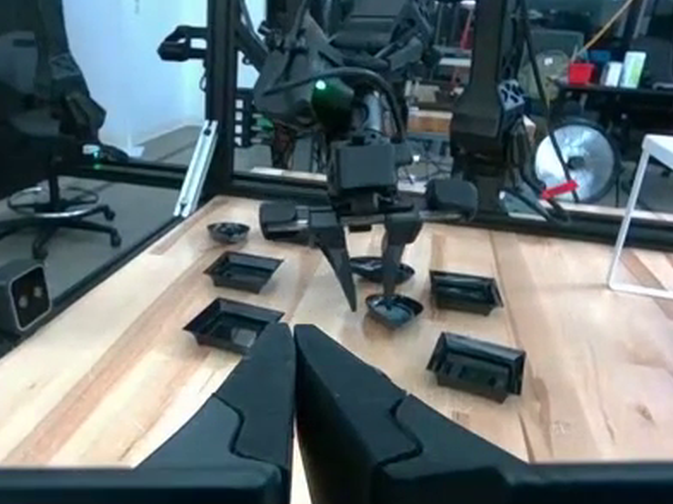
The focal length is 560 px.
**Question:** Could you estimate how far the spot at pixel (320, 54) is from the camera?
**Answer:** It's 46.7 cm away.

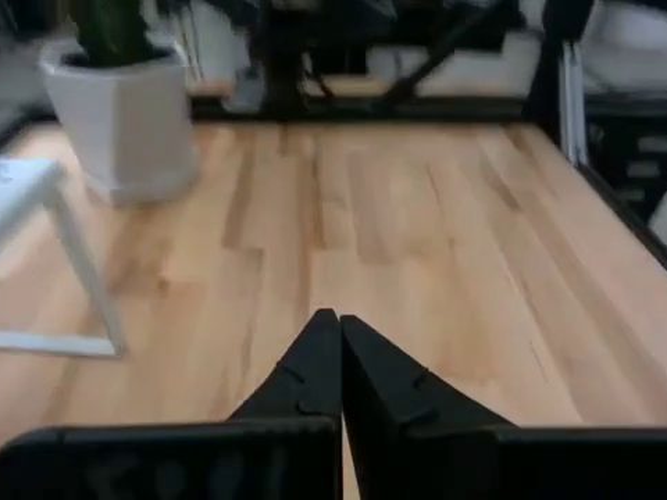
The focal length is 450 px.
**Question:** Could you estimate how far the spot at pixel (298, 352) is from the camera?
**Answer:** It's 8.2 cm away.

